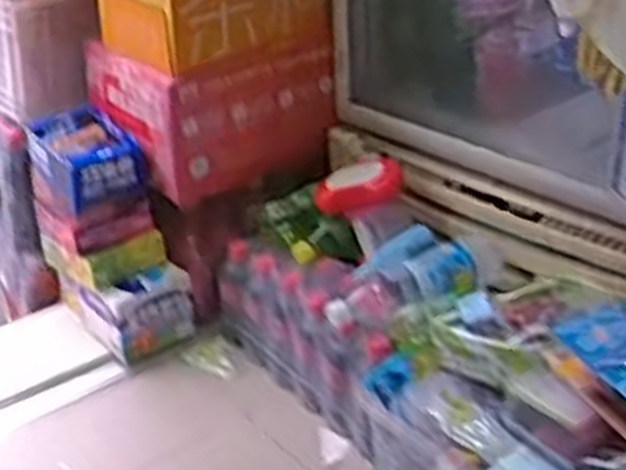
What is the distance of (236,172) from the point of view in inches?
55.19

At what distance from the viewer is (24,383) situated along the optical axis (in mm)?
1349

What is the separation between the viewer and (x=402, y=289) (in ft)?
3.990

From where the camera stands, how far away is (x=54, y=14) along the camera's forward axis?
1382 mm

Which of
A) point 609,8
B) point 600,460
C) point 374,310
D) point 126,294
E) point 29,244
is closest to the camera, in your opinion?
point 609,8

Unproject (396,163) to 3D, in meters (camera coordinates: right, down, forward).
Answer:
(0.110, -0.099, 1.355)

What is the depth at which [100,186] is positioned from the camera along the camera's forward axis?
1319 millimetres

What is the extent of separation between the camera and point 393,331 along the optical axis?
1168 mm

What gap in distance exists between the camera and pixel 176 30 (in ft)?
4.033

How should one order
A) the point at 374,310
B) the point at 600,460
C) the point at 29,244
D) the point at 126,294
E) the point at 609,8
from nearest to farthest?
the point at 609,8 < the point at 600,460 < the point at 374,310 < the point at 126,294 < the point at 29,244

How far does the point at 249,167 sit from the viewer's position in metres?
1.412

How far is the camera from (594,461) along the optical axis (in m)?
0.982

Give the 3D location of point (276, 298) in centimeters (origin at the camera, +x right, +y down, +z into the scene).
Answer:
(-5.1, 8.3, 130.0)

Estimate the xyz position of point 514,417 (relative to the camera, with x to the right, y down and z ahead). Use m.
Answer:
(0.195, 0.179, 1.032)

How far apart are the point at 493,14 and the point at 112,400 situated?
0.713 meters

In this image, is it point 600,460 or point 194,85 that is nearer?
point 600,460

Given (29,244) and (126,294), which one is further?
(29,244)

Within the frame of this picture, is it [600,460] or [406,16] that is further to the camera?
[406,16]

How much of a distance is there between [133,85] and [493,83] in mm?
486

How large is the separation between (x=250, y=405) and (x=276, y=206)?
276 mm

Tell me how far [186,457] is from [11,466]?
8.86 inches

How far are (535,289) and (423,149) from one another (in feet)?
0.876

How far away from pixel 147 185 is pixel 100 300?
0.575 feet
